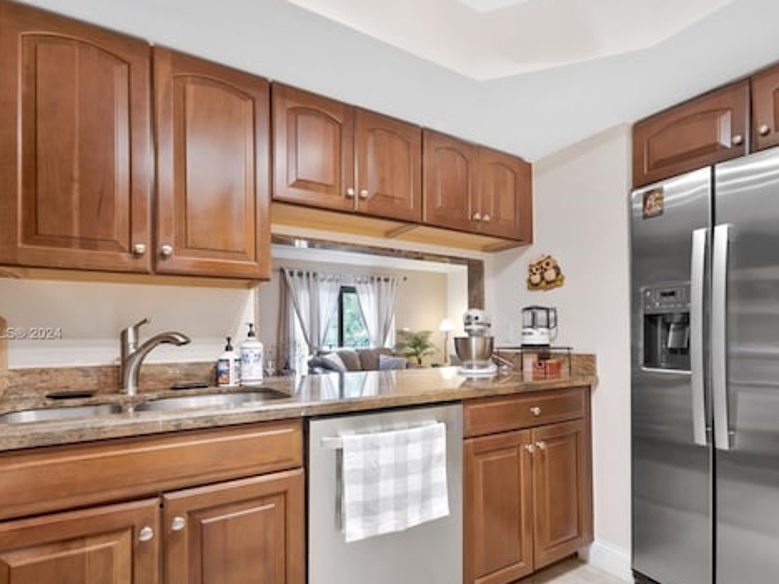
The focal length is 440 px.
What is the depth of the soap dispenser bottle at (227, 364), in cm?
181.8
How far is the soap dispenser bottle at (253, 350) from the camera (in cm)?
185.9
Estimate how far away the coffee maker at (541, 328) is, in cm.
235.9
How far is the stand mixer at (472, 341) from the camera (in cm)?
222.1
